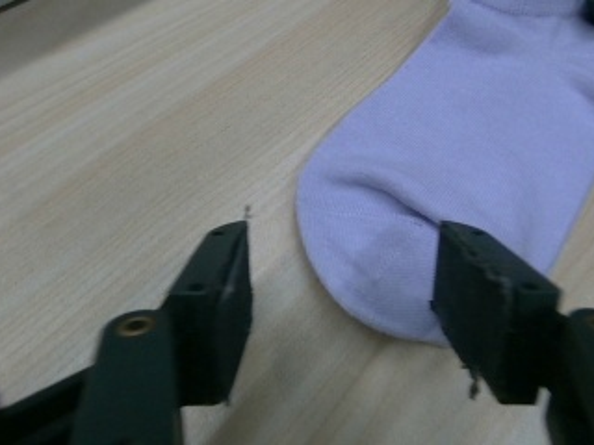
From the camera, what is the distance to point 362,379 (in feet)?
0.37

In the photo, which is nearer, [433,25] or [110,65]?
[110,65]

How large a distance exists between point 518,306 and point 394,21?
0.505 ft

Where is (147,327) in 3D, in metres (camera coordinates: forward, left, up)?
(0.067, 0.024, -0.017)

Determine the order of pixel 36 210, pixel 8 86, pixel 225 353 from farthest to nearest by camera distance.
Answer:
pixel 8 86 > pixel 36 210 > pixel 225 353

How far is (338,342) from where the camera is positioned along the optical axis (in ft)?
0.38

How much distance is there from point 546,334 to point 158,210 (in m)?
0.11

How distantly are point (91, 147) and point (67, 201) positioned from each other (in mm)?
21

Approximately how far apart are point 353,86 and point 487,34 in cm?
6.2

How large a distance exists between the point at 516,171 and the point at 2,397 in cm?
17.0

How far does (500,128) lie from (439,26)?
5.5cm

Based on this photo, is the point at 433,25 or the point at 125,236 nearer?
the point at 125,236

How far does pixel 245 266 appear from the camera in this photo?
94mm

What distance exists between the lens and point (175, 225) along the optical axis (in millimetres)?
129

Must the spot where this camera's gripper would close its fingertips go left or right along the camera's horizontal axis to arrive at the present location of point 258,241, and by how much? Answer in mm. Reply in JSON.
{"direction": "left", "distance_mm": 26}

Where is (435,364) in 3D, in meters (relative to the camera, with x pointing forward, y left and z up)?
(0.115, -0.040, -0.041)

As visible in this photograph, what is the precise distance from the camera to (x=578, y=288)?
12.8 cm

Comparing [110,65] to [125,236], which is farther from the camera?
[110,65]

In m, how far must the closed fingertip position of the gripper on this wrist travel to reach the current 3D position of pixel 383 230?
0.01

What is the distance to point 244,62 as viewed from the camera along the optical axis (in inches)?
6.33

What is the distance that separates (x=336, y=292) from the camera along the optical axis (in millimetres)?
119

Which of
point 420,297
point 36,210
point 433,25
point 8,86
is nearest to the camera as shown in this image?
point 420,297

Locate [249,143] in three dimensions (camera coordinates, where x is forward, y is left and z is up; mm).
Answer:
(144, 17, 28)

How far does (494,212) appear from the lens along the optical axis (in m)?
0.12

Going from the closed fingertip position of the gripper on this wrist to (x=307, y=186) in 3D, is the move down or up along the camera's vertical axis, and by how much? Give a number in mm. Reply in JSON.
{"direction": "up", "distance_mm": 19}

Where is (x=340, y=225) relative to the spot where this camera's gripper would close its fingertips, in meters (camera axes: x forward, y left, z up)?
(0.014, 0.000, 0.007)

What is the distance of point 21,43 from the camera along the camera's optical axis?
6.19 inches
